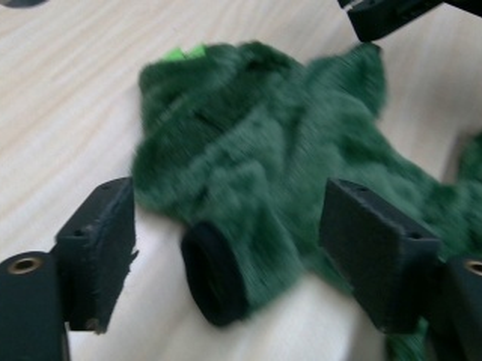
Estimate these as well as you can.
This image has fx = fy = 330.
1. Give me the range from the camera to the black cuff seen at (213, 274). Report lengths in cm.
14.3
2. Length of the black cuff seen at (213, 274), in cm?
4.7
